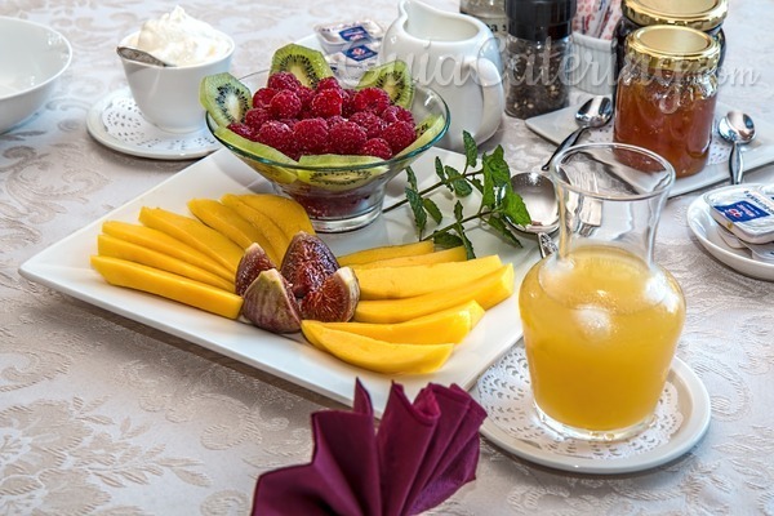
How much length does the glass jar with gold lid at (668, 94) have? No need to be exact.
4 inches
What is the true length of the glass pitcher at (601, 296), not its size in pixels? No need to be exact.
7 inches
If I drew a straight line from the glass pitcher at (601, 296) to the white ceramic dish at (256, 339), how long would it be? No need to be exact.
9 inches
dist the glass jar with gold lid at (668, 94) to the footed glass bowl at (341, 177)? No need to be exact.
10 inches
Not the length, the width: how wide is the glass jar with gold lid at (668, 94)? No need to be exact.
3 inches
is the glass pitcher at (601, 296) thinner than 2 inches across
True or false?
false
How far is the glass pitcher at (601, 296) from me, looking through this camera? No need to be exact.
36 inches
